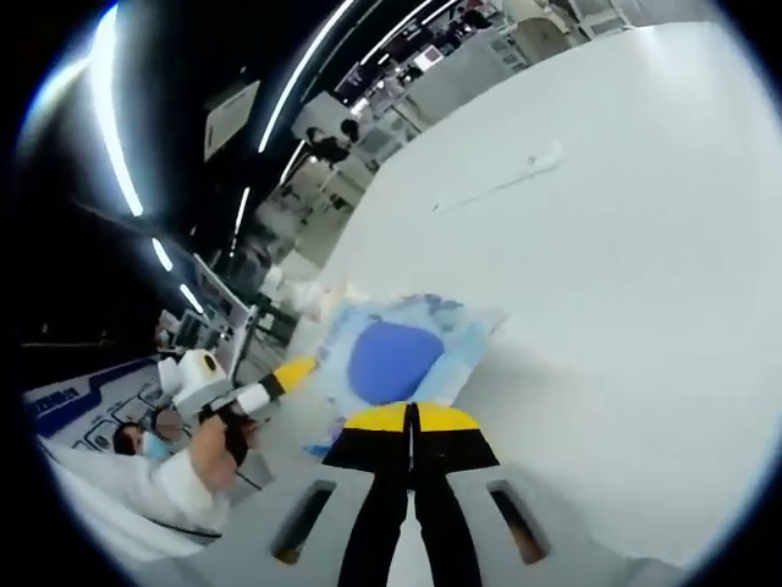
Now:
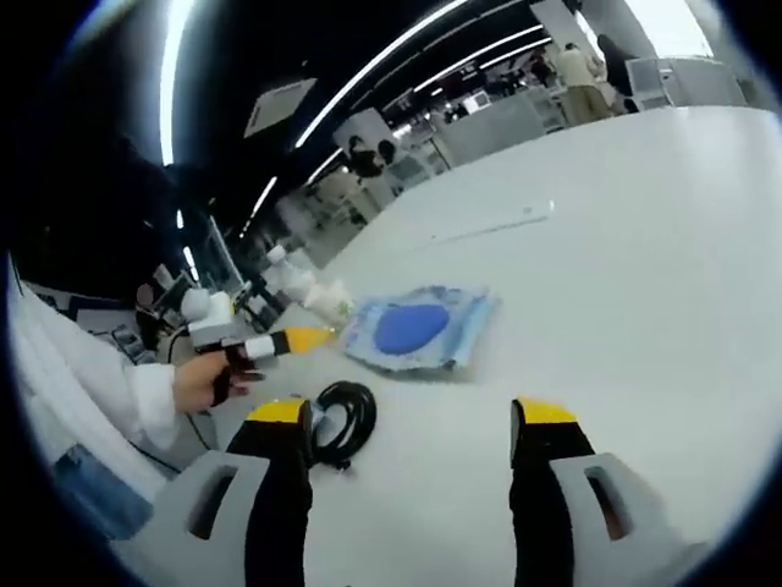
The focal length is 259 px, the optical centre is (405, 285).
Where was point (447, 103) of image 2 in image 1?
[397, 67]
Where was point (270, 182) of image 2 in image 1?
[244, 194]
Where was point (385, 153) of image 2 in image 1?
[350, 132]
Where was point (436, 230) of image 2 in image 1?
[434, 200]
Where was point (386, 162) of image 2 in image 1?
[352, 140]
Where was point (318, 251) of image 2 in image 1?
[310, 248]
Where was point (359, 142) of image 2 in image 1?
[317, 132]
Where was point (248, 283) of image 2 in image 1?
[252, 307]
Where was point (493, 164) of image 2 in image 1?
[469, 116]
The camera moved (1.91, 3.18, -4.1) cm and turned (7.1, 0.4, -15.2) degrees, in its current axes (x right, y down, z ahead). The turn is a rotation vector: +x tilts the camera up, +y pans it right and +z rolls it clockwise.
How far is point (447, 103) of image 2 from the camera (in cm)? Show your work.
In image 1: (397, 67)
Lens distortion: too large to triangulate
Depth ≈ 284.1 cm
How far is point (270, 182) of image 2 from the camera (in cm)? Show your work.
In image 1: (244, 194)
Lens distortion: too large to triangulate
Depth ≈ 445.0 cm
